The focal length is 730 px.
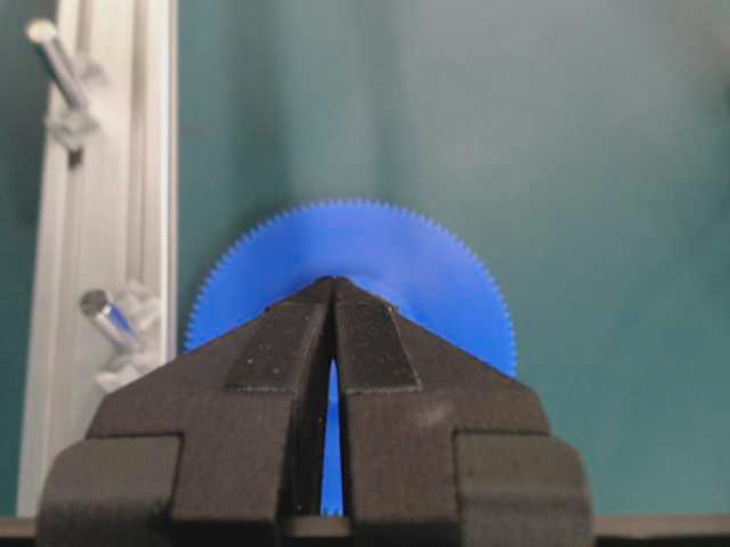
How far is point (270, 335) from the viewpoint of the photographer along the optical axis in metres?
0.121

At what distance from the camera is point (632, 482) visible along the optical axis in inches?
13.24

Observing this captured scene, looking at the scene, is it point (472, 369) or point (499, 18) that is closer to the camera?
point (472, 369)

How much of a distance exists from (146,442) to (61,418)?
0.833 ft

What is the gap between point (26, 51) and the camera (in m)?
0.428

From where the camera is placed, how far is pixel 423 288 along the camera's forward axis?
359mm

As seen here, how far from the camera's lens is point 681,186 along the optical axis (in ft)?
1.329

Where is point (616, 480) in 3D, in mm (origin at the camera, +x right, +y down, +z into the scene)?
(123, 99, 337)

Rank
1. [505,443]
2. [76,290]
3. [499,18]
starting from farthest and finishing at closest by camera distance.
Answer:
[499,18] → [76,290] → [505,443]

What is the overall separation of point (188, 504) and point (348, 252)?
10.97 inches

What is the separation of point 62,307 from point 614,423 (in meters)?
0.265

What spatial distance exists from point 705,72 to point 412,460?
43.4 centimetres

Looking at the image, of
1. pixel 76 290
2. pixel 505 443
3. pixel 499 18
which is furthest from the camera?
pixel 499 18

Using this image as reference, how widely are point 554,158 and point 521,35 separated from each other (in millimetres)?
90

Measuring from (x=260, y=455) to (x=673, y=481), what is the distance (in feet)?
1.003

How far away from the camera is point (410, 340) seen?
117 millimetres

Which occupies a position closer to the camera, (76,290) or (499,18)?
(76,290)

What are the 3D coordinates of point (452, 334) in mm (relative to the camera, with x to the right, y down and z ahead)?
(48, 32, 351)

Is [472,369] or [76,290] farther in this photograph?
[76,290]

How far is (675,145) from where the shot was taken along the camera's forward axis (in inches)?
16.39

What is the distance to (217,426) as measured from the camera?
90 millimetres

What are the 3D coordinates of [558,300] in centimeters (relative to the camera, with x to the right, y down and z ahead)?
(10.8, 1.6, 37.9)

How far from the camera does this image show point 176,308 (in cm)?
36.1
